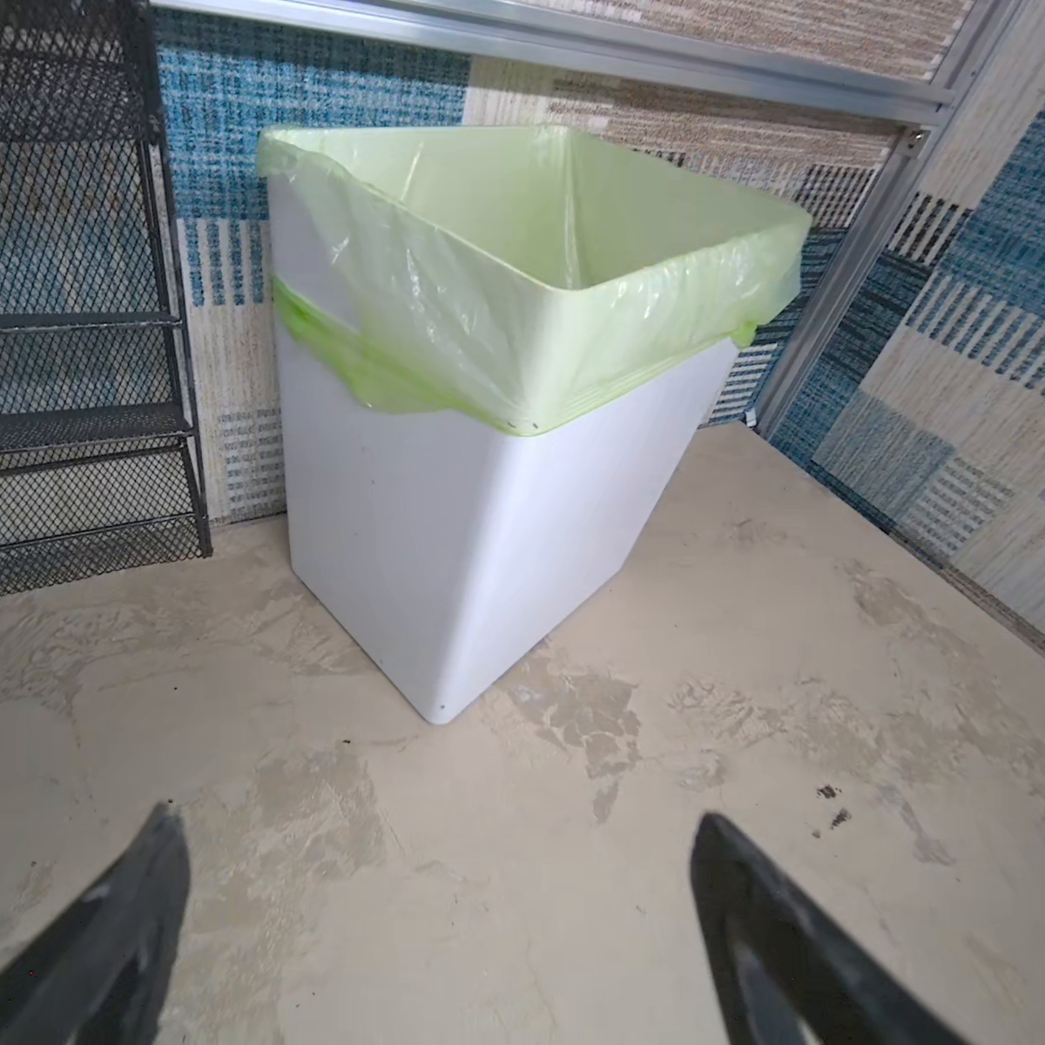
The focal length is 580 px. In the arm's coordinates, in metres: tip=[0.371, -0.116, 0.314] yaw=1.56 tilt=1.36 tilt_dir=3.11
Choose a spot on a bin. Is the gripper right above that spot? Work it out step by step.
Bin: at (404, 559)
Going straight down, the gripper lands: below the picture
Gap right in the picture ≈ 0.003 m
Gap up in the picture ≈ 0.226 m
Picture right, in the arm's axes = (cos(yaw), sin(yaw)) = (cos(1.56), sin(1.56)) = (0.011, 1.000)
Picture up, in the arm's axes = (-sin(yaw), cos(yaw)) = (-1.000, 0.011)
Move = gap right * picture right + gap up * picture up = 0.003 * (0.011, 1.000) + 0.226 * (-1.000, 0.011) = (-0.226, 0.005) m
Target = tip + move = (0.371, -0.116) + (-0.226, 0.005) = (0.145, -0.111) m
Length of the move = sqrt((-0.226)^2 + 0.005^2) = 0.226 m
Lined up (within 0.02 m)? 0.226 >= 0.02, so no
